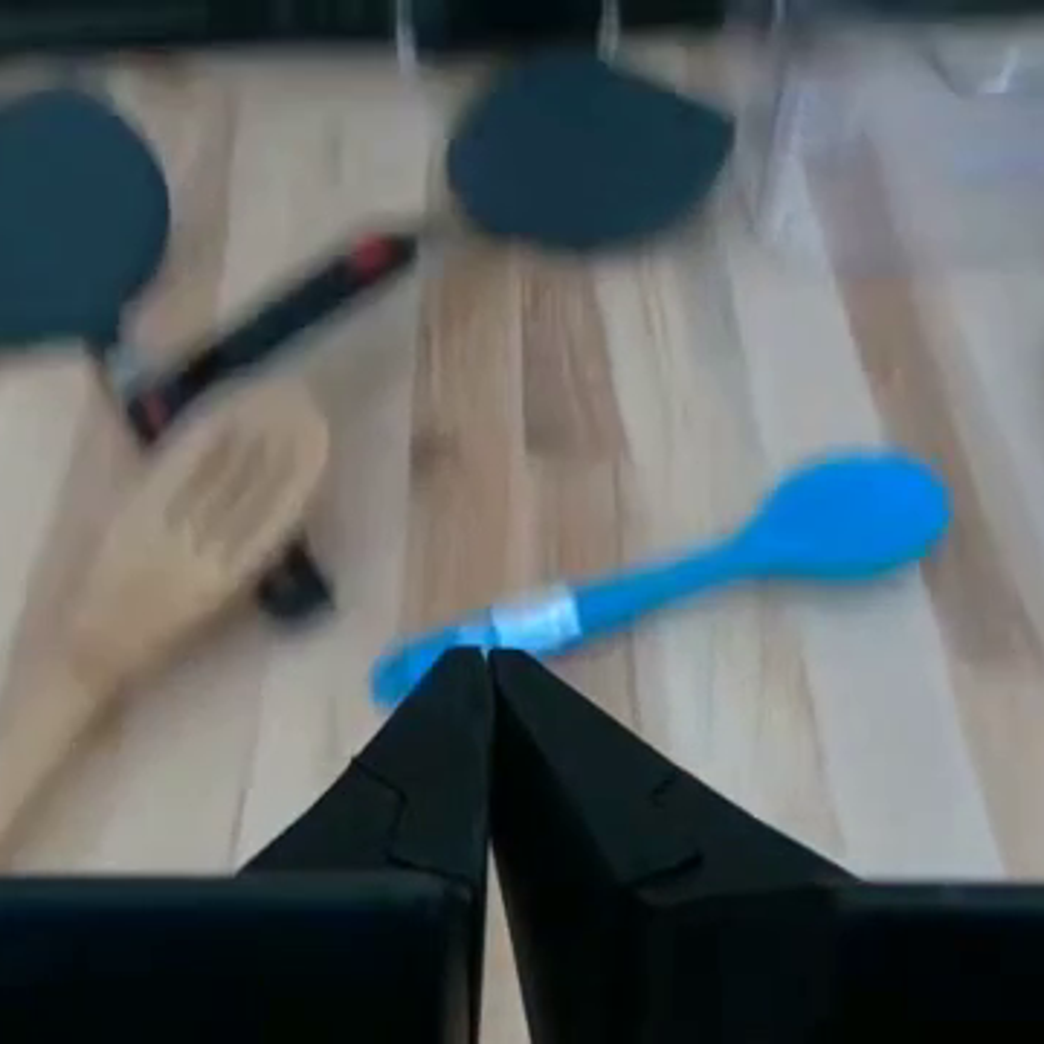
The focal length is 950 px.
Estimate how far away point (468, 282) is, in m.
0.406
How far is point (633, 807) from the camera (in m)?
0.066
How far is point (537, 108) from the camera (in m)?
0.437
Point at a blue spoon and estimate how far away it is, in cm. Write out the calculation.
Pixel: (691, 575)
Edge pixels: (470, 618), (943, 490)
Size in the image = sqrt((943 - 470)^2 + (618 - 490)^2) = 490 px
Real size ≈ 16.4 cm
Depth = focal length * real size / size in the image = 950 * 16.4 / 490 = 31.8 cm
